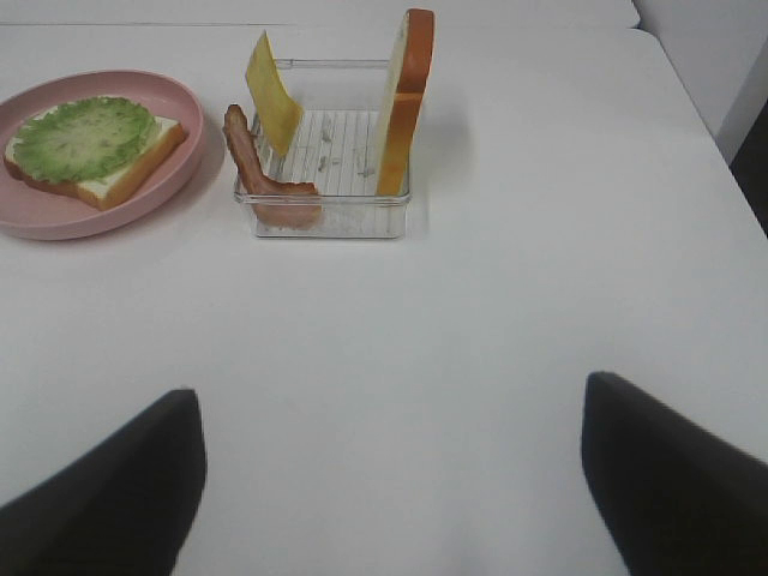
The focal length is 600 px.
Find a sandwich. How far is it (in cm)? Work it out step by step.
Pixel: (91, 149)
Edge pixels: (23, 125), (156, 168)
Span in the image = √((156 − 23)² + (168 − 125)²) = 140 px
Physical span ≈ 12.5 cm
Depth = focal length × physical span / span in the image = 600 × 12.5 / 140 = 53.6 cm
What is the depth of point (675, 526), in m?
0.088
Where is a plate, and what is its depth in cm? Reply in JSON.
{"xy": [36, 215], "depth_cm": 49.1}
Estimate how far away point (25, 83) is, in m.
0.621
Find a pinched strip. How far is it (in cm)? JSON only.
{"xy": [300, 216], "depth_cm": 46.2}
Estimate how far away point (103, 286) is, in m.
0.449
